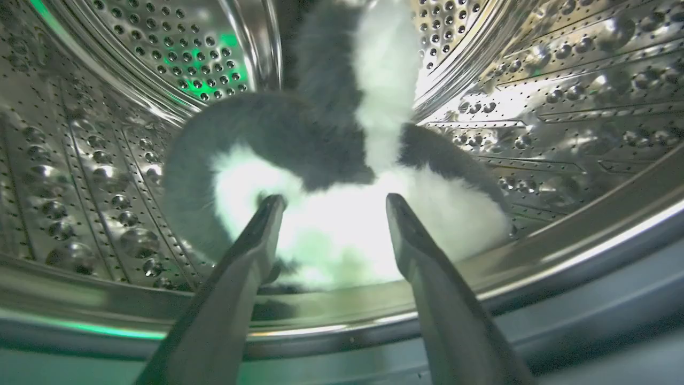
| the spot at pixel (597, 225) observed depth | 0.10 m |
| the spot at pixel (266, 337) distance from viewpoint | 0.11 m |
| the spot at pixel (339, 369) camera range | 0.10 m |
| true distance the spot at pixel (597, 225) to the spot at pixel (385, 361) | 0.10 m |
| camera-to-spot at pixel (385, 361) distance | 0.10 m |
